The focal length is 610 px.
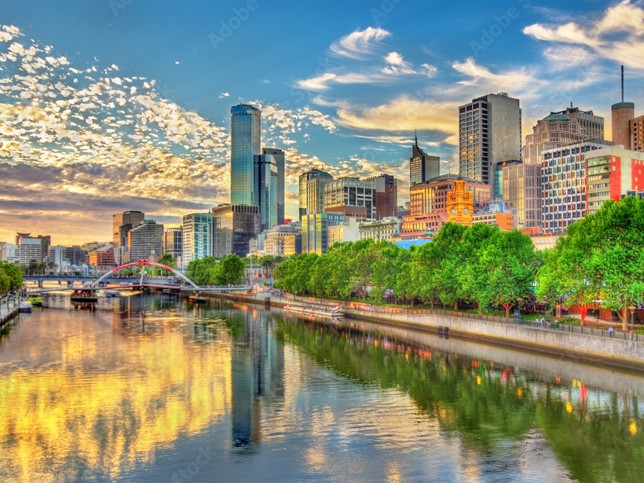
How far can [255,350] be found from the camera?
63216 millimetres

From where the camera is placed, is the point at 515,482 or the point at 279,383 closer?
the point at 515,482

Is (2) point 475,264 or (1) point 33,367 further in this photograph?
(2) point 475,264

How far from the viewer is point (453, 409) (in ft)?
125

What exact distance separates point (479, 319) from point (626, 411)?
27.8 m

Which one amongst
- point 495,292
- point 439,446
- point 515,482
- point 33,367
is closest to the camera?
point 515,482

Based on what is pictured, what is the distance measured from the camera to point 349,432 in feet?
109

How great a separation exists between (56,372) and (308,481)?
31922 millimetres

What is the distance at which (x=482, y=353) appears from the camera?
57728 mm

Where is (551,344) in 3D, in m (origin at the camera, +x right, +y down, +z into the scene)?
(20.37, 9.12, 53.96)

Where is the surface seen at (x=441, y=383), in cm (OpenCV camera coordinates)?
(890, 1056, 4539)

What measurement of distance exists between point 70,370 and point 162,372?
26.4ft

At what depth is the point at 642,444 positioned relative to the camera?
102 ft

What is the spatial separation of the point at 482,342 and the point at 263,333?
2889 centimetres

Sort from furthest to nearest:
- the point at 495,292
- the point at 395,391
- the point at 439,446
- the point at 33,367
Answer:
the point at 495,292 > the point at 33,367 > the point at 395,391 > the point at 439,446

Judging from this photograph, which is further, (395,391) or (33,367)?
(33,367)

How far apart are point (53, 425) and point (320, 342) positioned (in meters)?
37.6

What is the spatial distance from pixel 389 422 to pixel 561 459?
9756 millimetres

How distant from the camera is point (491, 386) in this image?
43.9 metres

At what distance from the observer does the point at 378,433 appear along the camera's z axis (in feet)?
109

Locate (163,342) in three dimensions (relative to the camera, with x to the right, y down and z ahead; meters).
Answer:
(-17.86, 11.37, 69.70)

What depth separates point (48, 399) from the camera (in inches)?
1609

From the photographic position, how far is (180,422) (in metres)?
35.5
